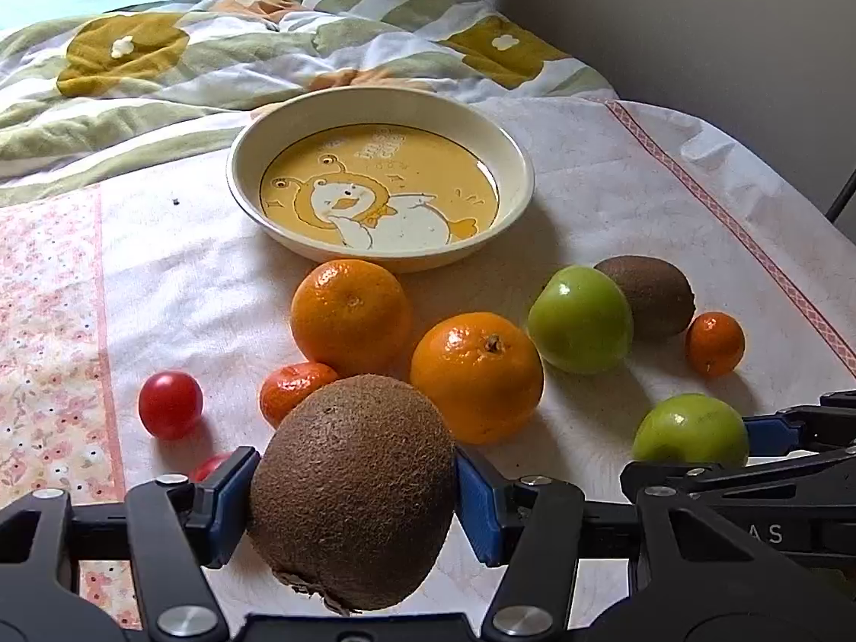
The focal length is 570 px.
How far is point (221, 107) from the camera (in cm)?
82.3
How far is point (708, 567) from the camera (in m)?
0.06
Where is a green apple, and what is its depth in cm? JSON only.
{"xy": [582, 327], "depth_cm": 26.8}
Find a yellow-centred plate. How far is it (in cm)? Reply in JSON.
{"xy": [404, 180], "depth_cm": 39.2}
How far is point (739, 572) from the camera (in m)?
0.06
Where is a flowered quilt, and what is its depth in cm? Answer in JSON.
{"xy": [6, 118], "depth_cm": 80.6}
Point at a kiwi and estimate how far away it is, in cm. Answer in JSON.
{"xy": [353, 490], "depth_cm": 12.3}
